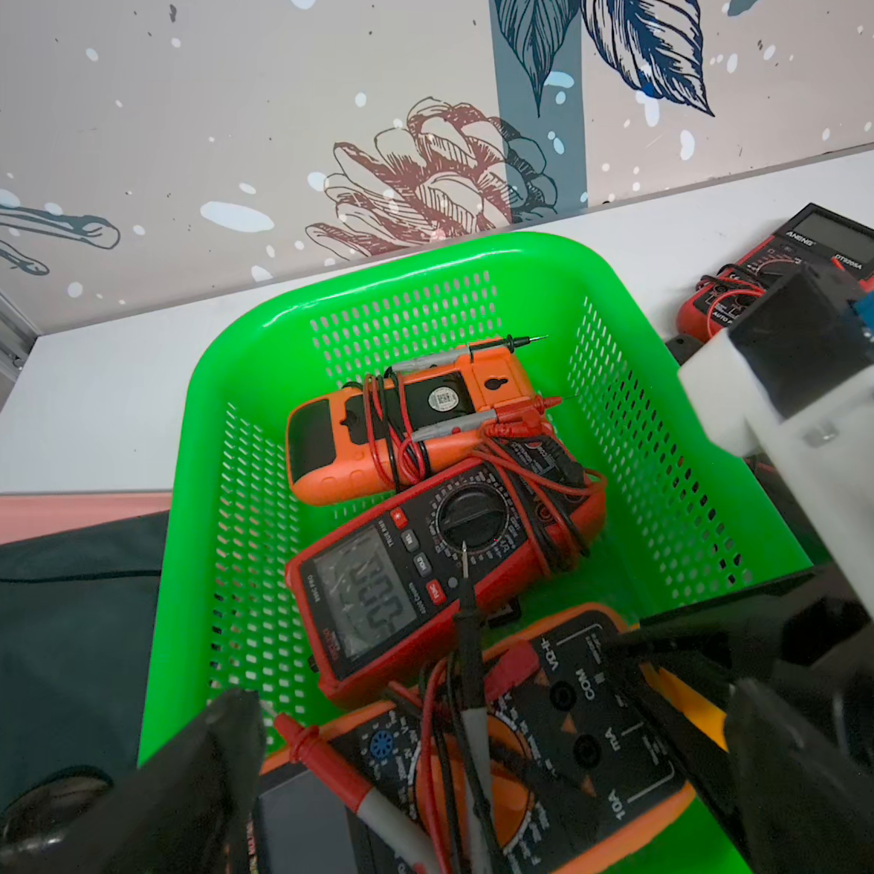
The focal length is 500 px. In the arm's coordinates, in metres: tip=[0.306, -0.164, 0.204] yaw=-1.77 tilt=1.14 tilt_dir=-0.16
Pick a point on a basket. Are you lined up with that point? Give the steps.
Basket: pixel (693, 539)
Where the gripper would land if lowered straight down: (521, 770)
Error right in the image ≈ 0.088 m
Error up in the image ≈ 0.092 m
Image right, in the arm's axes = (cos(yaw), sin(yaw)) = (cos(-1.77), sin(-1.77)) = (-0.198, -0.980)
Image up, in the arm's axes = (-sin(yaw), cos(yaw)) = (0.980, -0.198)
Move = error right * image right + error up * image up = 0.088 * (-0.198, -0.980) + 0.092 * (0.980, -0.198) = (0.073, -0.104) m
Goal = tip + move = (0.306, -0.164) + (0.073, -0.104) = (0.379, -0.268) m
Length of the move = sqrt(0.073^2 + (-0.104)^2) = 0.127 m
Lined up (within 0.02 m)? 0.127 >= 0.02, so no
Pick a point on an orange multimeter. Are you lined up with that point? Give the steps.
Orange multimeter: pixel (347, 443)
Where the gripper would land if lowered straight down: (521, 770)
Error right in the image ≈ -0.105 m
Error up in the image ≈ 0.167 m
Image right, in the arm's axes = (cos(yaw), sin(yaw)) = (cos(-1.77), sin(-1.77)) = (-0.198, -0.980)
Image up, in the arm's axes = (-sin(yaw), cos(yaw)) = (0.980, -0.198)
Move = error right * image right + error up * image up = -0.105 * (-0.198, -0.980) + 0.167 * (0.980, -0.198) = (0.184, 0.070) m
Goal = tip + move = (0.306, -0.164) + (0.184, 0.070) = (0.490, -0.094) m
Length of the move = sqrt(0.184^2 + 0.070^2) = 0.197 m
Lined up (within 0.02 m)? 0.197 >= 0.02, so no
